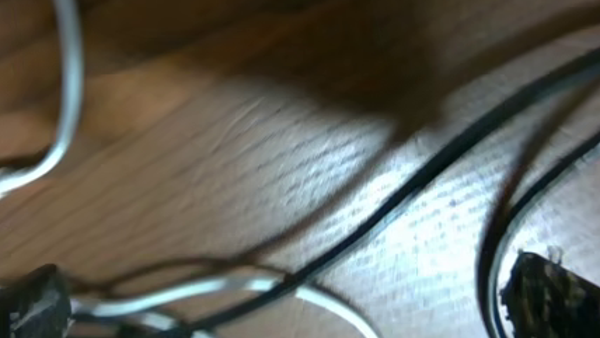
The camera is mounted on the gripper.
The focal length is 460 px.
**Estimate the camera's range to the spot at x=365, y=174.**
Approx. 12.4 cm.

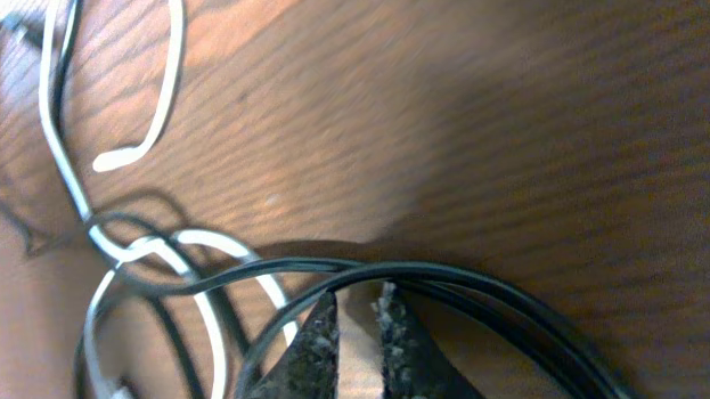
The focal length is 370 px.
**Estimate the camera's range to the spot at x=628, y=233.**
Approx. 7.0 cm.

